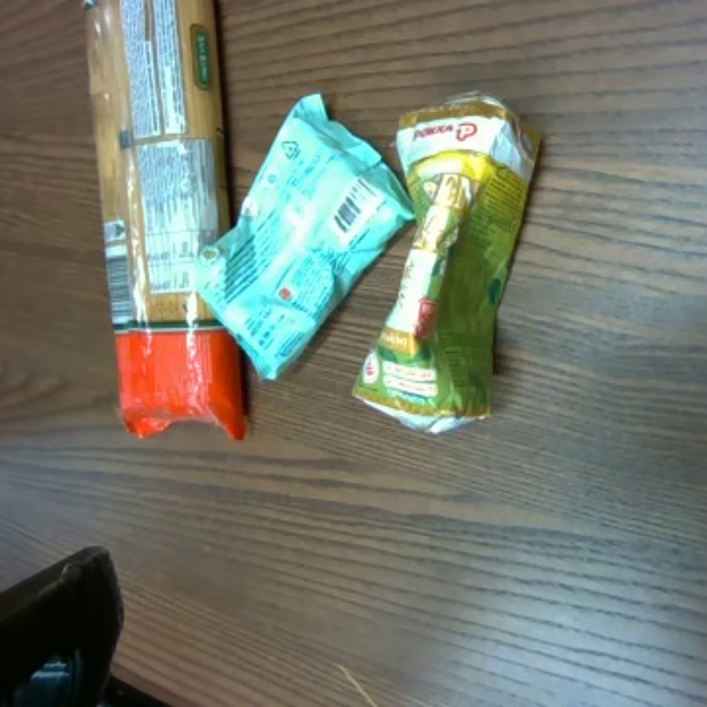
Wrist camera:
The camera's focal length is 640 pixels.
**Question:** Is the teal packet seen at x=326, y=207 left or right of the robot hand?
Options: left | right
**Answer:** left

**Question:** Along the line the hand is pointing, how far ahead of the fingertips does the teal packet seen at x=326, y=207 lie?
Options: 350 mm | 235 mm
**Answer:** 235 mm

